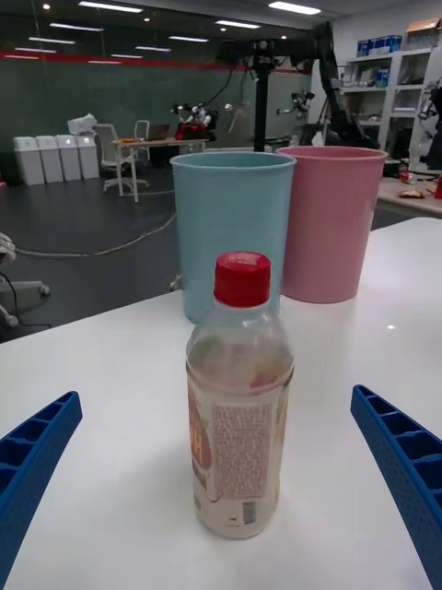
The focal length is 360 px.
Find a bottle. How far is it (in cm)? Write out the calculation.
Pixel: (238, 406)
Opposite edges: (188, 395), (288, 395)
Apparent size = 288 − 188 = 100 px
Actual size ≈ 6.2 cm
Distance = focal length × actual size ÷ apparent size = 360 × 6.2 ÷ 100 = 22.3 cm
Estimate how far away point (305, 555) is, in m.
0.248
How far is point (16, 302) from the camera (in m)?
2.598
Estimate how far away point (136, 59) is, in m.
6.330
